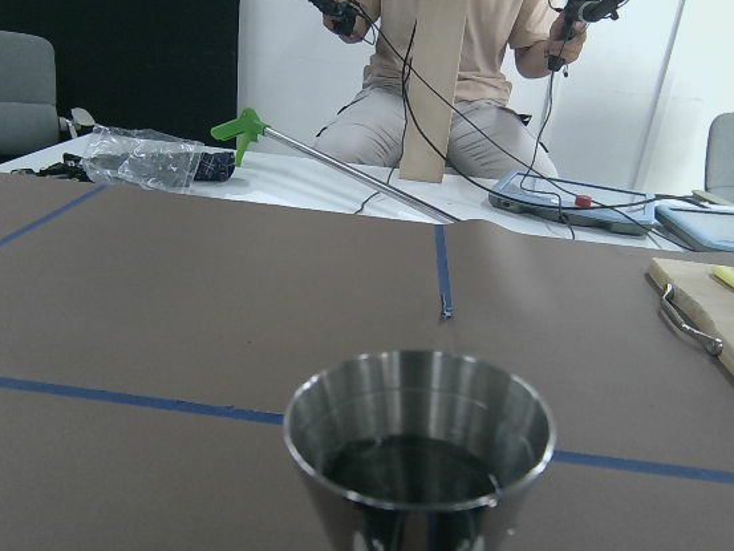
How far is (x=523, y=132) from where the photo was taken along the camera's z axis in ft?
5.082

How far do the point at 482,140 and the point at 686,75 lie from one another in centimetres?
137.2

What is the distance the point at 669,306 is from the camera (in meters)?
0.540

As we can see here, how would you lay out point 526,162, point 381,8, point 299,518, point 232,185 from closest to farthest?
point 299,518 → point 232,185 → point 526,162 → point 381,8

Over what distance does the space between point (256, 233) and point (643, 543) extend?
45.7 cm

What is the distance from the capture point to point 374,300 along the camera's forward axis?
520 millimetres

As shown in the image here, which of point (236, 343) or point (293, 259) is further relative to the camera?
point (293, 259)

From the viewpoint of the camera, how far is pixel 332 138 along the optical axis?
4.849ft

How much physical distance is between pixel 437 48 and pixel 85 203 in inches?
31.17

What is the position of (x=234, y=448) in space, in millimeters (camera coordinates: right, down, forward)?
(-72, 94, 335)

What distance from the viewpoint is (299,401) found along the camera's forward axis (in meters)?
0.230

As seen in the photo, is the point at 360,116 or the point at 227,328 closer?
the point at 227,328

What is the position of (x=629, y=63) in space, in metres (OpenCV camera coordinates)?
(1.028, -0.831, 2.428)

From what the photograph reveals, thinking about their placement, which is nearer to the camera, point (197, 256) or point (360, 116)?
point (197, 256)

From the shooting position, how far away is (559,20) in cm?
130.7

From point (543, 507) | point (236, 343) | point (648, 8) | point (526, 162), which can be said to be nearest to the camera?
point (543, 507)

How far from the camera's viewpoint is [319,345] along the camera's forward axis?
44.3cm

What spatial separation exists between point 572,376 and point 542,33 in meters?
1.384

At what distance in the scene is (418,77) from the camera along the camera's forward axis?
1.235 meters

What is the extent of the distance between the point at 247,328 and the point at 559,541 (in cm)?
25.7

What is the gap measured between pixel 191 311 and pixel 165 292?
40mm

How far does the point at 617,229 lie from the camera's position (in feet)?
3.598

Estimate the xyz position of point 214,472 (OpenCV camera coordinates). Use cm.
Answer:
(-7.8, 10.1, 31.6)
